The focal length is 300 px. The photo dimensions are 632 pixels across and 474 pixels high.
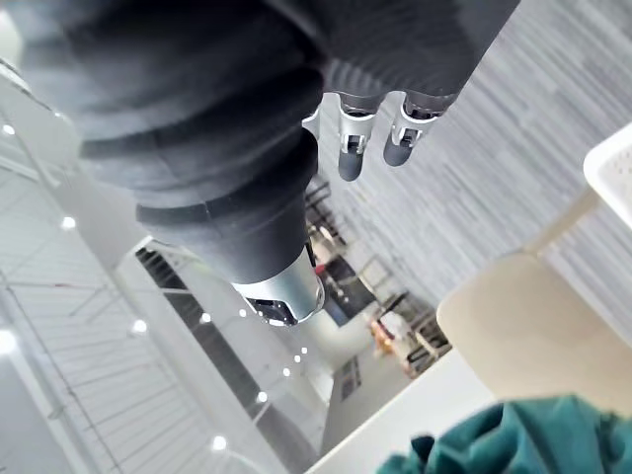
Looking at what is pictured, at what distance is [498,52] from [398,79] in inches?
35.90

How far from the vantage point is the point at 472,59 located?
0.400 feet

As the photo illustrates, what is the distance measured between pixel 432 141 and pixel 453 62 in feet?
4.186

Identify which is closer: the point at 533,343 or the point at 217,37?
the point at 217,37

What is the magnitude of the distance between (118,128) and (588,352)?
596 mm

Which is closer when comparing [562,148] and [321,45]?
[321,45]

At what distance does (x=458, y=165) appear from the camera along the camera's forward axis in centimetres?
123.2

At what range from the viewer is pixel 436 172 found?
138.2 cm

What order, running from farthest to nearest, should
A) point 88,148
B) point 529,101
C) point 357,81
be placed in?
point 529,101 → point 357,81 → point 88,148

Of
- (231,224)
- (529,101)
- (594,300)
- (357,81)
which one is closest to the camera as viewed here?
(231,224)

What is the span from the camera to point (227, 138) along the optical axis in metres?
0.061

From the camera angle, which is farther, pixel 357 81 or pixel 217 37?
pixel 357 81

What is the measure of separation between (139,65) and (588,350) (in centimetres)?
59.6

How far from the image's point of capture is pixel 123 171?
79 millimetres

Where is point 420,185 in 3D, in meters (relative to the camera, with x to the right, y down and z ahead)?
(0.593, -0.335, 1.588)

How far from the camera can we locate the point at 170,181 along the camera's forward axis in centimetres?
8.5

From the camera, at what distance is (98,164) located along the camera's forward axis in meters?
0.077

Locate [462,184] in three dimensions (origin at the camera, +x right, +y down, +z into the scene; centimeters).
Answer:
(66.6, -27.6, 129.2)

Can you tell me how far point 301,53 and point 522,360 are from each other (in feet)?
1.836

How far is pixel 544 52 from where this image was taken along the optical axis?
0.691m

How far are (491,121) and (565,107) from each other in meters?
0.225

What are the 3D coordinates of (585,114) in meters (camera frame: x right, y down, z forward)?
(0.673, -0.326, 0.716)

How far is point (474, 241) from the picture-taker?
1.570 metres
